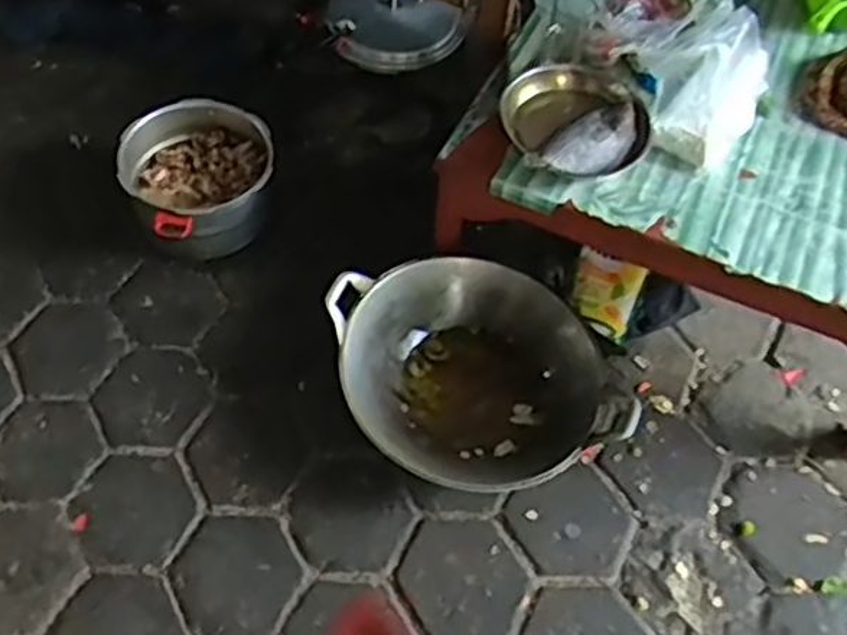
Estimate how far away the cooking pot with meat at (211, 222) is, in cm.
169.0
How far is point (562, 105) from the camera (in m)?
1.37
